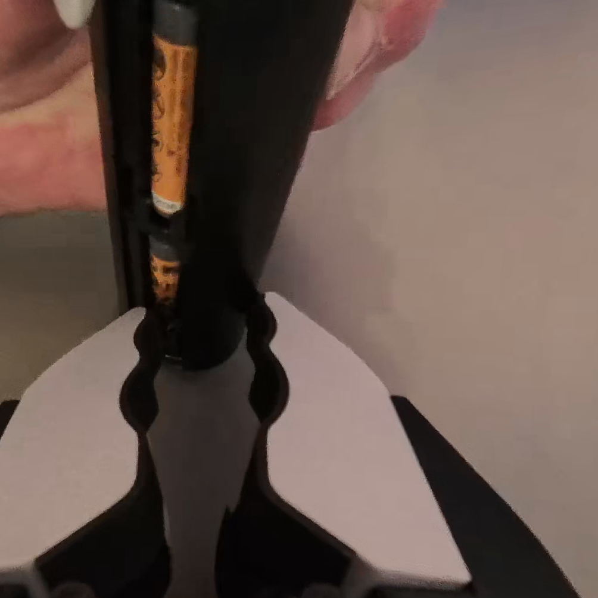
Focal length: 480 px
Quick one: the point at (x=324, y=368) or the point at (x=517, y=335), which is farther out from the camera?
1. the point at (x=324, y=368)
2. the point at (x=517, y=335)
2
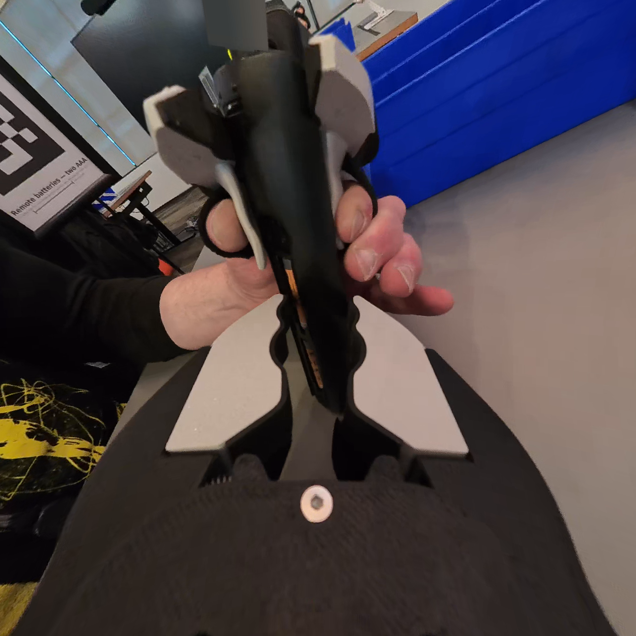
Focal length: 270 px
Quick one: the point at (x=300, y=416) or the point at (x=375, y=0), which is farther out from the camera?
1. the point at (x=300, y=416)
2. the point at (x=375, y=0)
2
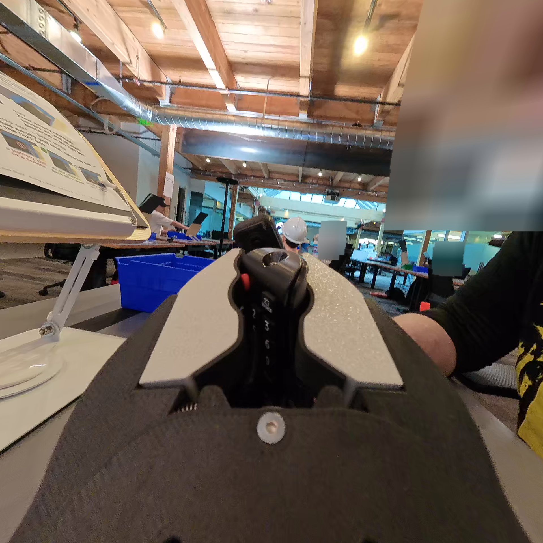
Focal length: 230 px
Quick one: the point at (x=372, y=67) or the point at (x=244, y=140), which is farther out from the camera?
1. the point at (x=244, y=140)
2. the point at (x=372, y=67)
1
